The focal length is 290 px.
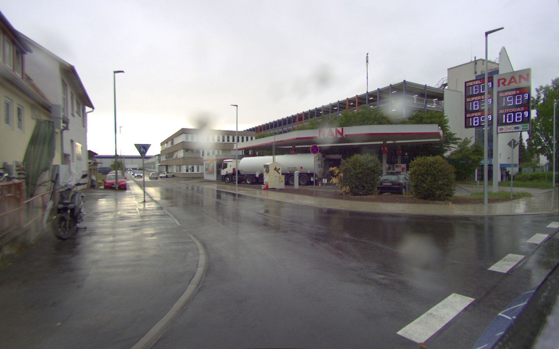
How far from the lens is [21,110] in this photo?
9.48m

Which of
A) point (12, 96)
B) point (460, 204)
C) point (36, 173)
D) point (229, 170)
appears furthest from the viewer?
point (229, 170)

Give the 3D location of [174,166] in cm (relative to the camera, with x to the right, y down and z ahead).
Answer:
(-2676, -117, 7668)

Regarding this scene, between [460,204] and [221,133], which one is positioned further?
[221,133]

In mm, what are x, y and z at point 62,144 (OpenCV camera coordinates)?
(-10986, -1339, 14878)

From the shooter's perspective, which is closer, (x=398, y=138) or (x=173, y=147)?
(x=398, y=138)

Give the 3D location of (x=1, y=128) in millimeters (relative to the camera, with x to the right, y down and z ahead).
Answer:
(-7368, -1109, 7773)

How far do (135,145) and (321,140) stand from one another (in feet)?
70.0

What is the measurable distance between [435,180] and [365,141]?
2150 centimetres

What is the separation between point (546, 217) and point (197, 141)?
6397cm

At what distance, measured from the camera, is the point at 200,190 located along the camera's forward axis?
6758 cm

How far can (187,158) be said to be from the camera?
217 feet

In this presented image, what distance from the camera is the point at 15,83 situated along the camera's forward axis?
7988 mm

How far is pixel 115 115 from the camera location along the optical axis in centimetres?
2445

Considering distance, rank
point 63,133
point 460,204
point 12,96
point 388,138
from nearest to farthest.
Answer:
1. point 12,96
2. point 460,204
3. point 63,133
4. point 388,138

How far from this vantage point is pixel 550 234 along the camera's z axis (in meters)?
7.26

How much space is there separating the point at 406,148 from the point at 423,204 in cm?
3392

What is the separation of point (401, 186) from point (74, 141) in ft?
69.5

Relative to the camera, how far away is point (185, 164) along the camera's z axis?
6614cm

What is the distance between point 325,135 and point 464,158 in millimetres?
18938

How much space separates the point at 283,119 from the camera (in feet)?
259

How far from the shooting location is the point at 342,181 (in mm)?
17526
